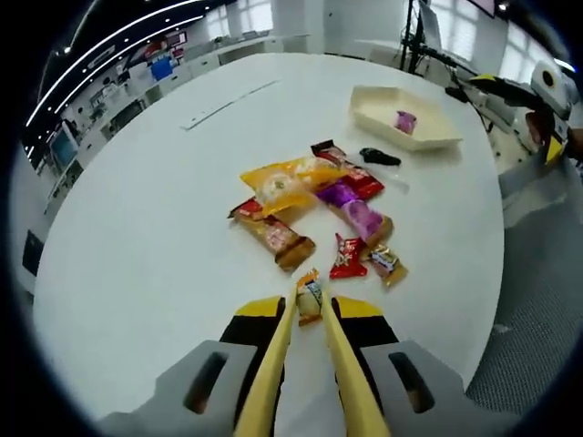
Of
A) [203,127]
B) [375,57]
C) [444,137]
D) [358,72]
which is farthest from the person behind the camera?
[375,57]

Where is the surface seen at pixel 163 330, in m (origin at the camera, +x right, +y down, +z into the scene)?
(-0.142, 0.115, 0.125)

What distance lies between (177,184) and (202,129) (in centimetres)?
14.7

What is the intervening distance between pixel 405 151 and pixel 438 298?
0.201 m

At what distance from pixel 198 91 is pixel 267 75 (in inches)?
10.08

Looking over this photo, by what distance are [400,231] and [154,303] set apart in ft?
0.882

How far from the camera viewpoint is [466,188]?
7.93 inches

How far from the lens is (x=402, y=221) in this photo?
0.181 m

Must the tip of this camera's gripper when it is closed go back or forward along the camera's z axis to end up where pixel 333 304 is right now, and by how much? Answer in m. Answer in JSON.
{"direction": "back", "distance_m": 0.023}

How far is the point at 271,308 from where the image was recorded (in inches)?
3.53

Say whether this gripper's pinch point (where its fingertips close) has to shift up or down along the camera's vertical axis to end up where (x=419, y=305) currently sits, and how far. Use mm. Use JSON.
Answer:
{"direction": "down", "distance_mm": 29}

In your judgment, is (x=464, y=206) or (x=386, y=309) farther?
(x=464, y=206)

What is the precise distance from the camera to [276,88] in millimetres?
395

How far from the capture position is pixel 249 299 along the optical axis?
0.148 m

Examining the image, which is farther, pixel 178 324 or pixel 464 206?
pixel 464 206

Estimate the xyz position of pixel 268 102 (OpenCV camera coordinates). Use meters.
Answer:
(-0.079, -0.236, 0.348)

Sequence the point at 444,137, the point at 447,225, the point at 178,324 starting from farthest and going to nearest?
the point at 444,137
the point at 447,225
the point at 178,324

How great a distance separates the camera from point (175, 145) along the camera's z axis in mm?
294

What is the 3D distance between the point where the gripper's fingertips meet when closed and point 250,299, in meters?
0.054

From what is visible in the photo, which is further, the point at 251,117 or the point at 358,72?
the point at 358,72

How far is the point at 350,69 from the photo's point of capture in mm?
495

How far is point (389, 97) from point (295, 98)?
20.0 cm

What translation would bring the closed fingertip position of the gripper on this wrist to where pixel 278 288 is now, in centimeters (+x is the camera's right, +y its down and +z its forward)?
(-2.1, 1.1, 2.9)

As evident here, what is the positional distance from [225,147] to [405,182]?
0.259 metres

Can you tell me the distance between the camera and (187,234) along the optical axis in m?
0.185

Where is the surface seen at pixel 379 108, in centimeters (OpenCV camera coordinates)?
(14.0, -20.4, 30.9)

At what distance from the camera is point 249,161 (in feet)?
0.792
